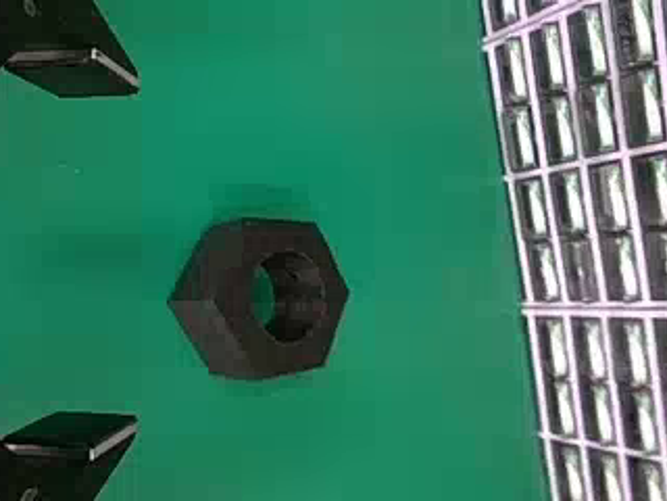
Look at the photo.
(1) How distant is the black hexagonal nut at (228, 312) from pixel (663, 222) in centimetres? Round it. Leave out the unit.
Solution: 44
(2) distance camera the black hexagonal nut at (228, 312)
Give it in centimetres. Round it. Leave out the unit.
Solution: 22
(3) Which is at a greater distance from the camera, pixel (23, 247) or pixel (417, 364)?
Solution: pixel (417, 364)
